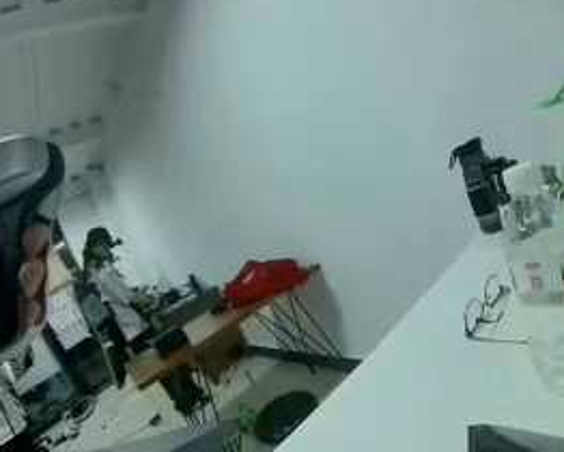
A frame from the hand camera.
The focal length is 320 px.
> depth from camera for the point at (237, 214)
around 207.5cm
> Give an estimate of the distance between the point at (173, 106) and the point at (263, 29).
around 108.4cm
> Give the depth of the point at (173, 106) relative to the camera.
around 220.9cm
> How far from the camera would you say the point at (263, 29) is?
around 133.9cm
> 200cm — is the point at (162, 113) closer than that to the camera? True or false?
false
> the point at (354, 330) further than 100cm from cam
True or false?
true
